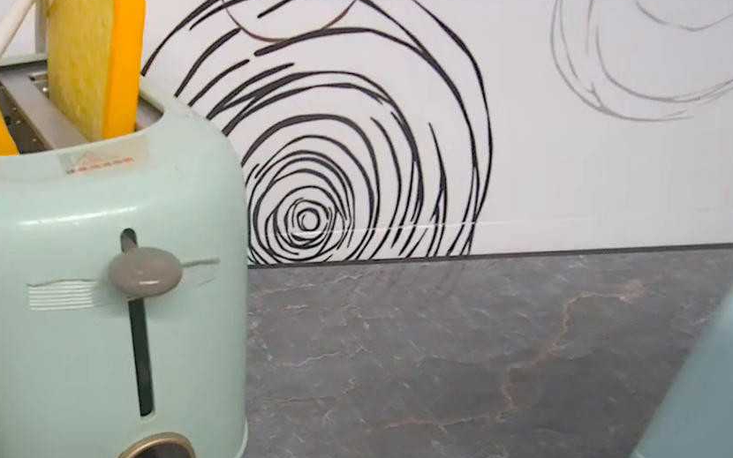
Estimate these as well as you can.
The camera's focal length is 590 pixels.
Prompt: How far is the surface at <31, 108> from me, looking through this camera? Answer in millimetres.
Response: 271 mm

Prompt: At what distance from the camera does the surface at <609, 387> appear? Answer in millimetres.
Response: 411 mm

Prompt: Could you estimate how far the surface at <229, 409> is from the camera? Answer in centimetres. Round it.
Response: 26 cm

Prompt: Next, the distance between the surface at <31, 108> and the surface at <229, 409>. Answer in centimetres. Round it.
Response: 17 cm

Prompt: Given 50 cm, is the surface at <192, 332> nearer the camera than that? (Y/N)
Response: Y

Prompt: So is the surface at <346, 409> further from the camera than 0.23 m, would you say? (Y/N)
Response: Y

